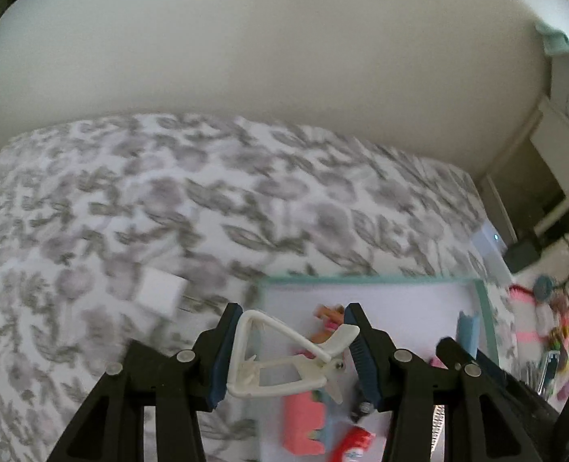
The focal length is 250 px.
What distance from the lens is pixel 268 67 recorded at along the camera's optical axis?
1.187 feet

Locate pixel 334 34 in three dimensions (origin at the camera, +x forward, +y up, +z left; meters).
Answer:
(0.303, 0.320, -0.076)

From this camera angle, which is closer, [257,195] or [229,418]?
[229,418]

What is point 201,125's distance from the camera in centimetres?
38.2

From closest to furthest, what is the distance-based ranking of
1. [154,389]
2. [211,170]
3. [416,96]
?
[154,389]
[211,170]
[416,96]

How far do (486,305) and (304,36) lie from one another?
48.4cm

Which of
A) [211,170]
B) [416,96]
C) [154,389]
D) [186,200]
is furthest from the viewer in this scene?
[416,96]

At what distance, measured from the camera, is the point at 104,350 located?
0.186m

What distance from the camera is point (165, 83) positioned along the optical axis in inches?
14.77

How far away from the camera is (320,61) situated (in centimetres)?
34.7

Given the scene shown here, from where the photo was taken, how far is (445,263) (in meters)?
0.296

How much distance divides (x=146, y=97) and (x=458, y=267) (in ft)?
2.068

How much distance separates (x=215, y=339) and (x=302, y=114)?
0.440 m

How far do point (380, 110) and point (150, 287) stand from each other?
46.3 centimetres

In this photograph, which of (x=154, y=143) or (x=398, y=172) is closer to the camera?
(x=154, y=143)

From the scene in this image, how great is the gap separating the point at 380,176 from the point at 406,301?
0.202m

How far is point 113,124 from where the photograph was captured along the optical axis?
0.375m

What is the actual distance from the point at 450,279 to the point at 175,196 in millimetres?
360

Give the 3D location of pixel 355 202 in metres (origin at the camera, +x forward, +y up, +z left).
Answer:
(0.329, 0.039, -0.097)

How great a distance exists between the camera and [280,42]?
1.057ft

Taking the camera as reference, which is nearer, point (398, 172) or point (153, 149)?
point (153, 149)

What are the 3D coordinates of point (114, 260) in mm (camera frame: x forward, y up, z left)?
(239, -32, 199)

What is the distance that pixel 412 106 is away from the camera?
15.20 inches
